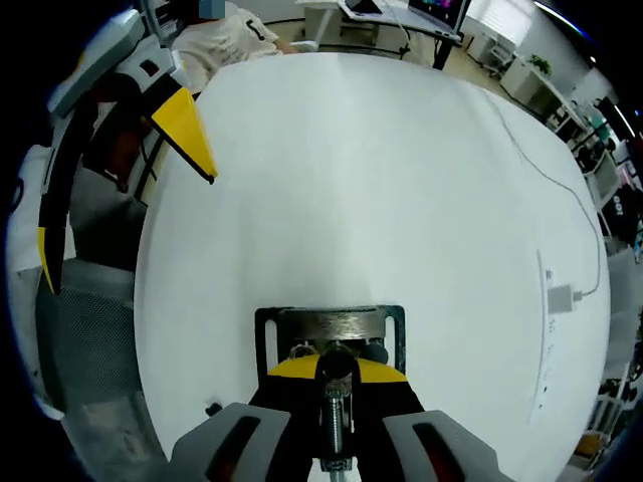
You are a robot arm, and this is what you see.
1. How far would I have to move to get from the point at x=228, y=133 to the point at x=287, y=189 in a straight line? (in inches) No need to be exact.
6
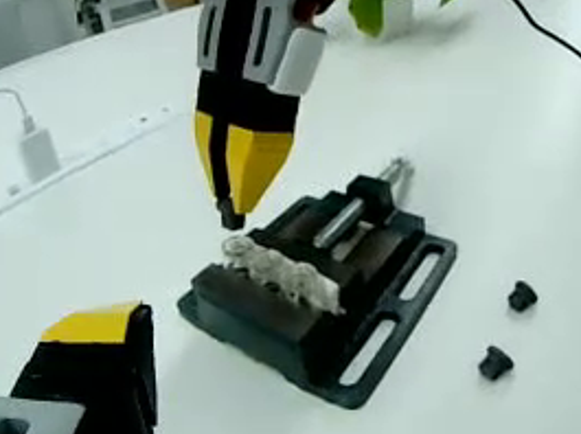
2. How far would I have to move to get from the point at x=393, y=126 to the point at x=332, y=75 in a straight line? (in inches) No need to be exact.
8
